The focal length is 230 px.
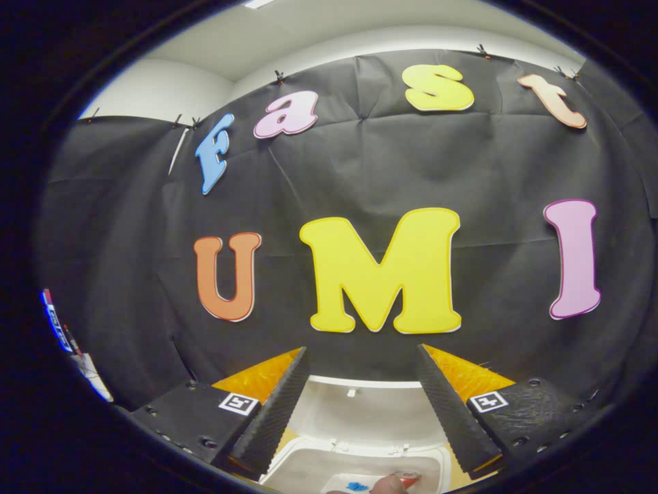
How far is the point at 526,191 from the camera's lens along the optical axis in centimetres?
31.0

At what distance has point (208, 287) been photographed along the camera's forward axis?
25.32 inches

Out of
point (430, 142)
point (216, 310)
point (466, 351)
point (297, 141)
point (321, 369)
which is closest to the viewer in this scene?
point (466, 351)

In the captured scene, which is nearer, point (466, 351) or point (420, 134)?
point (466, 351)

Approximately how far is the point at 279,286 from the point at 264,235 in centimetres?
15.7

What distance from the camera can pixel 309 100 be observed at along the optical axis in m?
0.572

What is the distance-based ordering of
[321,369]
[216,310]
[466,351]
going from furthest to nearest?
1. [216,310]
2. [321,369]
3. [466,351]

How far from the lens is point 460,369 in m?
0.090

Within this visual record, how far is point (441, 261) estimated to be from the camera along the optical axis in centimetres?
39.3

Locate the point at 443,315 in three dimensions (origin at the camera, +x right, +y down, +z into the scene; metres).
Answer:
(0.231, 0.160, 0.383)

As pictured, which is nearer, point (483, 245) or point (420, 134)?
point (483, 245)

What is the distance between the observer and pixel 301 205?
53.2 centimetres

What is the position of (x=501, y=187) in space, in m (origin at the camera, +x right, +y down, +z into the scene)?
(0.359, -0.151, 0.342)

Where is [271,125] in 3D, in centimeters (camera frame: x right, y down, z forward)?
(-21.0, -45.9, 61.2)

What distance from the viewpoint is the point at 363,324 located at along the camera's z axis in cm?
45.6

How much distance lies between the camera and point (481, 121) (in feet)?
1.151

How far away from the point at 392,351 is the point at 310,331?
8.15 inches

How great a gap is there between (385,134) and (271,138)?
1.178 feet

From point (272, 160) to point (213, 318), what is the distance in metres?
0.594

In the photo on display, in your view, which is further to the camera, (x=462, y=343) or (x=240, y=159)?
(x=240, y=159)

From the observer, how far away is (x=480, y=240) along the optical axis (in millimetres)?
361

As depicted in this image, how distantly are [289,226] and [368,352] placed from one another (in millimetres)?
395

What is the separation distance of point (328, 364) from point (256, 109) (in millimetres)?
1011
